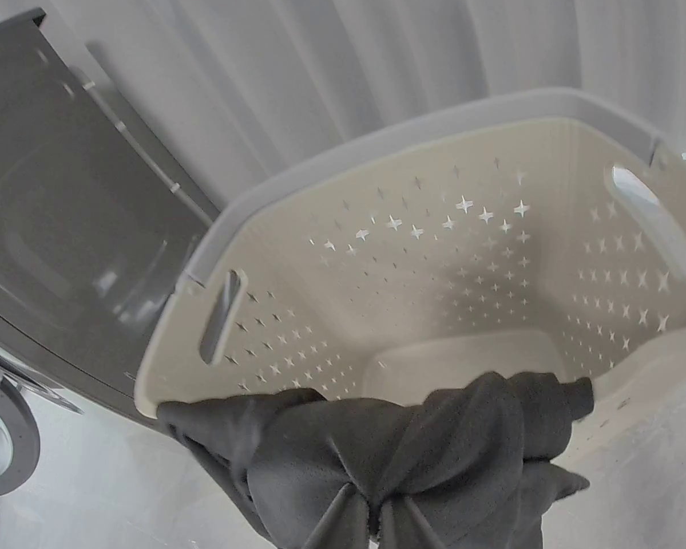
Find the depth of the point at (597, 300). 234 millimetres
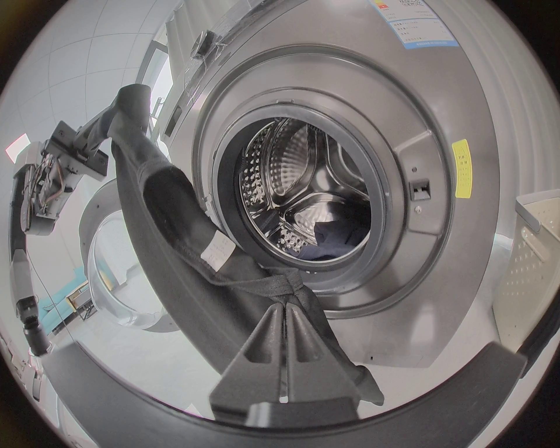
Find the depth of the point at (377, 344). 230 millimetres
